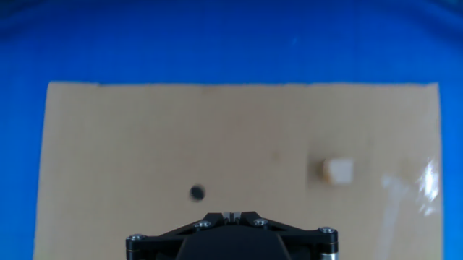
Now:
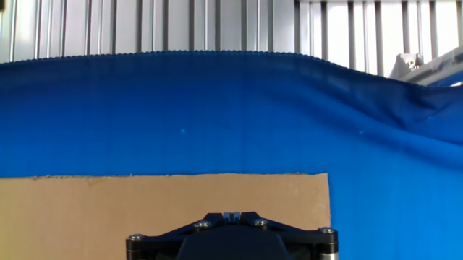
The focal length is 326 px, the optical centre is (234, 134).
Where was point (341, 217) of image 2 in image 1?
[451, 126]
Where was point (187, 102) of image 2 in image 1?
[297, 16]
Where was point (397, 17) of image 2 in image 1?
out of view
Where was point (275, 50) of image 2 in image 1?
out of view
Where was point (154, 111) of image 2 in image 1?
[265, 24]
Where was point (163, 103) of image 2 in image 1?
[274, 16]
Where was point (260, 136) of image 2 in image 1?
[370, 49]
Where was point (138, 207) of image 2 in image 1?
[251, 115]
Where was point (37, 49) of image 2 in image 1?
out of view
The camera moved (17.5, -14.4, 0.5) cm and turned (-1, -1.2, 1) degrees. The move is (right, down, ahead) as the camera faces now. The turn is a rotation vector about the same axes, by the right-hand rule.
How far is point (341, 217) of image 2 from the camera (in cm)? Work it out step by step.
Same point in image 1: (451, 126)
Lens distortion: small
Without the rotation = (451, 126) rotated by (1, 1.2, -1) degrees = (461, 116)
Disparity in x = 461 − 341 = 120 px
Pixels from centre = 461 − 234 = 227 px
Depth = (focal length × move right − pixels from centre × move ahead) ÷ disparity = (326 × 17.5 − 227 × 0.5) ÷ 120 = (5705 − 113.5) ÷ 120 = 5591.5 ÷ 120 = 46.6 cm
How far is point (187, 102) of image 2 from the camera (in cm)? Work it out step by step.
Same point in image 1: (297, 16)
Lens distortion: small
Without the rotation = (297, 16) rotated by (1, 1.2, -1) degrees = (302, 8)
Disparity in x = 302 − 187 = 115 px
Pixels from centre = 302 − 234 = 68 px
Depth = (focal length × move right − pixels from centre × move ahead) ÷ disparity = (326 × 17.5 − 68 × 0.5) ÷ 115 = (5705 − 34) ÷ 115 = 5671 ÷ 115 = 49.3 cm
